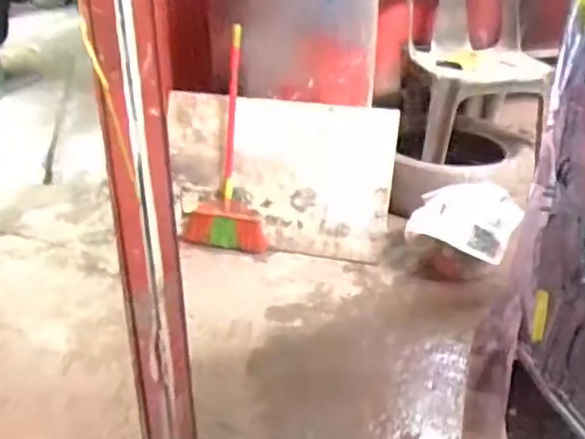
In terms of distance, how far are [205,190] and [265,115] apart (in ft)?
1.02

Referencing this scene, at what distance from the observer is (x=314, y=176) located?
5.763ft

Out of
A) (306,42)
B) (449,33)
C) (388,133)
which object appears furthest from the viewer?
(449,33)

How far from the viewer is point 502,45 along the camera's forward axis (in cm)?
214.2

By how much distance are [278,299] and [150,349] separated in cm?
78.0

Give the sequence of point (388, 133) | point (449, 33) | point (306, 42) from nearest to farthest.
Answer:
1. point (388, 133)
2. point (306, 42)
3. point (449, 33)

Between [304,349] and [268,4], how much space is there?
97.4 cm

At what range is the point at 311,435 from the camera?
1.15 meters

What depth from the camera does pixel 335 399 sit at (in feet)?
4.11

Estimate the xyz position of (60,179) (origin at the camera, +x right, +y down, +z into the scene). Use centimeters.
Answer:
(-91.2, -15.7, 245.8)

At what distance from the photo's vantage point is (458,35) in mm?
2220

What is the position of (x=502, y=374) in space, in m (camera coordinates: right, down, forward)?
(0.268, 0.197, 0.797)

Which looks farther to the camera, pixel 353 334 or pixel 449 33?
pixel 449 33

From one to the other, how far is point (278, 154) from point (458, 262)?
0.58 meters

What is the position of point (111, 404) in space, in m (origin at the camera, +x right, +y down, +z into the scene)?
(-0.365, 0.372, 1.261)

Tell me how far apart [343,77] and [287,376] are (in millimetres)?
883

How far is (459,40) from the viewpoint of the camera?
7.298ft

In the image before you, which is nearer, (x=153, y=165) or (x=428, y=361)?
(x=153, y=165)

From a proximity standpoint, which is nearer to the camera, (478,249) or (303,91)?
(478,249)

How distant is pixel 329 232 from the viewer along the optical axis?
1.74m

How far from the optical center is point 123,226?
746mm

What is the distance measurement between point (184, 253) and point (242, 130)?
390 millimetres

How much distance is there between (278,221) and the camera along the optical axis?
1.77 metres
